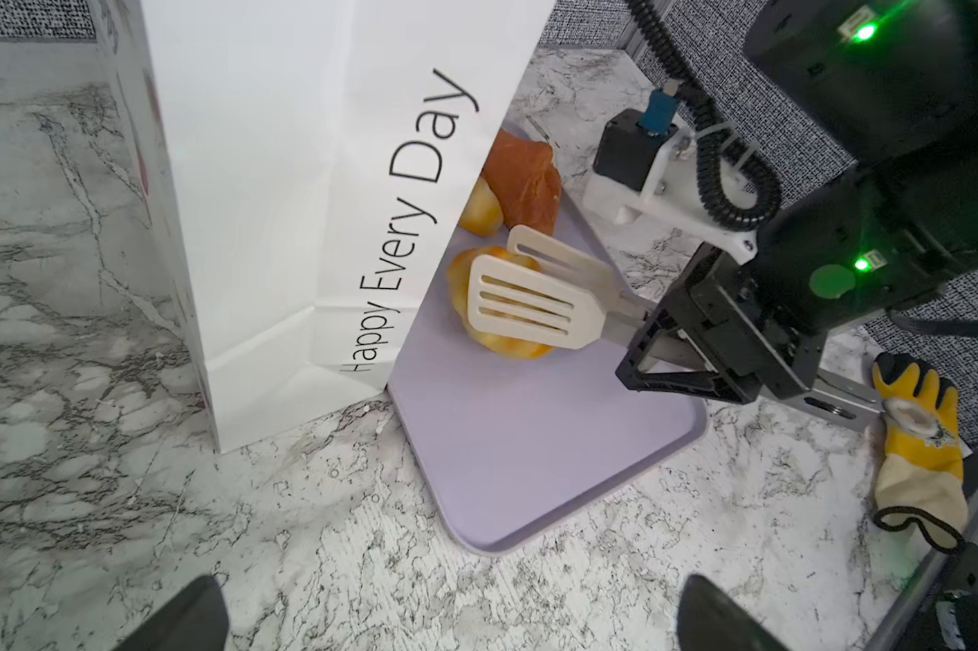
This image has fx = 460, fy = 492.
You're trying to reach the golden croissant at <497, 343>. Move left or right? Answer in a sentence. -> Measured against the claw, the golden croissant at <497, 343> lies right.
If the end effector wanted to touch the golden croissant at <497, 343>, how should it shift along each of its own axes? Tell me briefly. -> It's 4.0 centimetres right, 6.5 centimetres down and 23.5 centimetres forward.
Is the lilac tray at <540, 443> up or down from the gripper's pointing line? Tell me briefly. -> Shift down.
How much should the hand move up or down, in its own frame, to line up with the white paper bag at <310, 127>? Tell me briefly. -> Move the gripper 7.8 centimetres up.
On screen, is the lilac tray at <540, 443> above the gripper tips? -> Yes.
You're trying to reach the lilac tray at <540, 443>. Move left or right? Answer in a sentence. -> Measured against the claw, the lilac tray at <540, 443> lies right.
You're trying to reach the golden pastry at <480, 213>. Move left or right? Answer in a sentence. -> Measured against the claw, the golden pastry at <480, 213> lies right.
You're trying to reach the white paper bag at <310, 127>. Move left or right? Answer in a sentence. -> Measured against the claw, the white paper bag at <310, 127> lies left.
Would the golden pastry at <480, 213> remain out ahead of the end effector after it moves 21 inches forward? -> No.
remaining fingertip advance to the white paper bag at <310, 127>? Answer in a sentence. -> Projected onto the approach axis, the distance from the fingertips to the white paper bag at <310, 127> comes to 8.8 centimetres.
